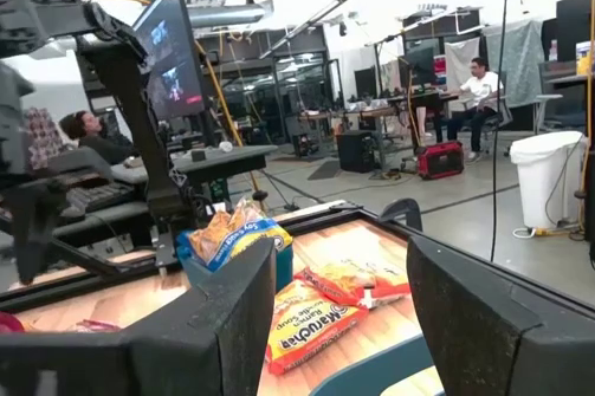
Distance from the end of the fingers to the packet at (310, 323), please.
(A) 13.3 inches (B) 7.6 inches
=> A
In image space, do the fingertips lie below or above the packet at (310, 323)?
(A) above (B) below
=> A
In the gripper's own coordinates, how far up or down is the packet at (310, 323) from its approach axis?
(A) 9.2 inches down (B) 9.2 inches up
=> A
